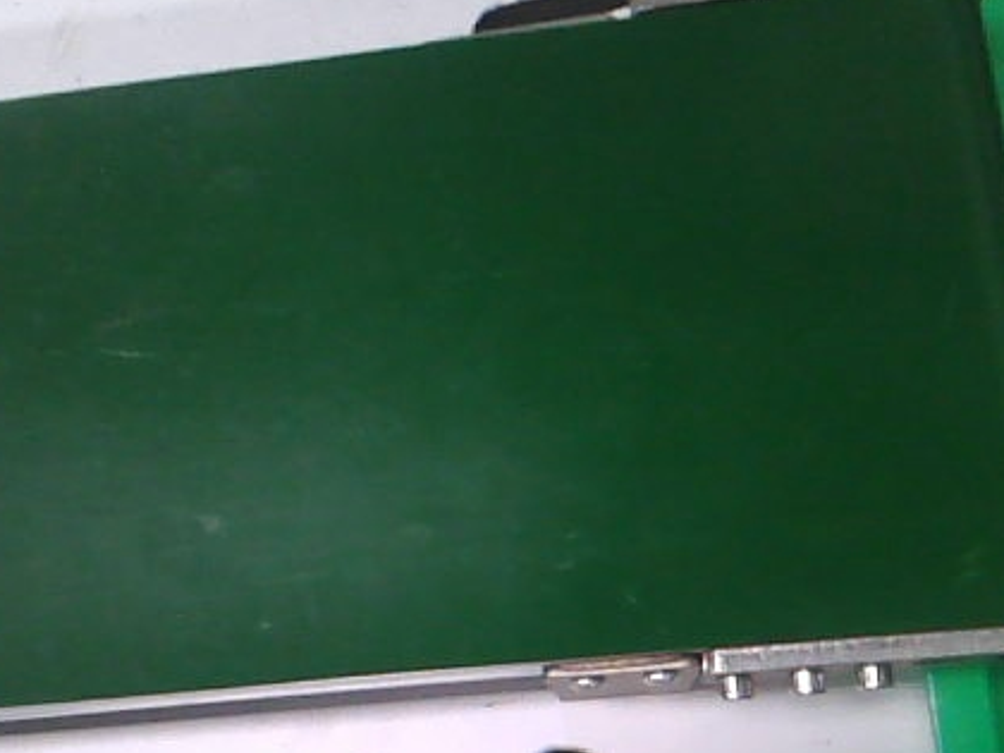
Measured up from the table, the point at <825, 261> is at 7.0 centimetres.
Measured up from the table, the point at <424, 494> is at 6.9 centimetres.
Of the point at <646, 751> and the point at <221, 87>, the point at <646, 751> is lower.
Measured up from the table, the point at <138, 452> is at 7.0 centimetres.
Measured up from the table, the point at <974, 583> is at 7.0 centimetres.
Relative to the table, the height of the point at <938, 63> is 7.0 centimetres.
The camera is 32.0 centimetres above the table.
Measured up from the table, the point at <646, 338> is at 6.9 centimetres.
